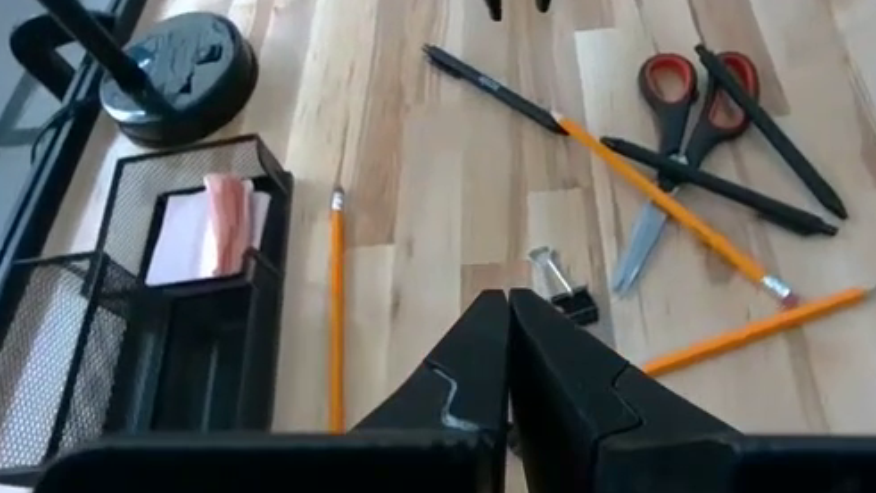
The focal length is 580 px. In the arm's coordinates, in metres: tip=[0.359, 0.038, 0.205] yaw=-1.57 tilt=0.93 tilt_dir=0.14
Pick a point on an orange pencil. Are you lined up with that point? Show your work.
Orange pencil: pixel (339, 195)
Where the gripper would land, going straight down: (568, 489)
Error right in the picture ≈ -0.140 m
Error up in the picture ≈ 0.189 m
Picture right, in the arm's axes = (cos(yaw), sin(yaw)) = (cos(-1.57), sin(-1.57)) = (0.001, -1.000)
Picture up, in the arm's axes = (-sin(yaw), cos(yaw)) = (1.000, 0.001)
Move = error right * picture right + error up * picture up = -0.140 * (0.001, -1.000) + 0.189 * (1.000, 0.001) = (0.189, 0.140) m
New position = tip + move = (0.359, 0.038) + (0.189, 0.140) = (0.548, 0.178) m
Length of the move = sqrt(0.189^2 + 0.140^2) = 0.235 m
Lined up (within 0.02 m)? 0.235 >= 0.02, so no
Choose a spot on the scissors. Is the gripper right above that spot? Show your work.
Scissors: pixel (719, 124)
Where the gripper would land, going straight down: (568, 489)
Error right in the picture ≈ 0.120 m
Error up in the picture ≈ 0.214 m
Picture right, in the arm's axes = (cos(yaw), sin(yaw)) = (cos(-1.57), sin(-1.57)) = (0.001, -1.000)
Picture up, in the arm's axes = (-sin(yaw), cos(yaw)) = (1.000, 0.001)
Move = error right * picture right + error up * picture up = 0.120 * (0.001, -1.000) + 0.214 * (1.000, 0.001) = (0.214, -0.120) m
New position = tip + move = (0.359, 0.038) + (0.214, -0.120) = (0.573, -0.082) m
Length of the move = sqrt(0.214^2 + (-0.120)^2) = 0.245 m
Lined up (within 0.02 m)? 0.245 >= 0.02, so no
